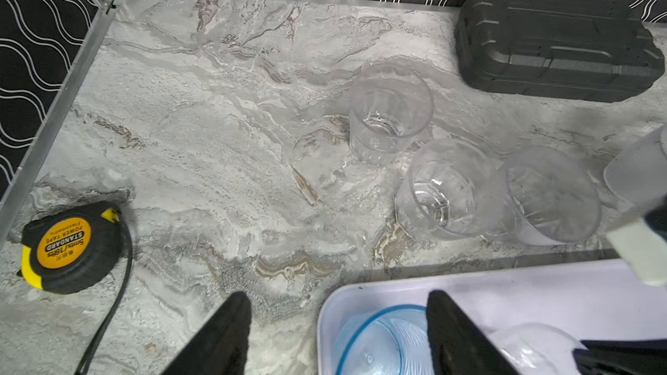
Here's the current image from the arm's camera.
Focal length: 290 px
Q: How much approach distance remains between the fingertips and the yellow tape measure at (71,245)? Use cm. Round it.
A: 12 cm
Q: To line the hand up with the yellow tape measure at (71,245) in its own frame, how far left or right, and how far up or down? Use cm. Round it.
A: 23 cm to the left, 10 cm down
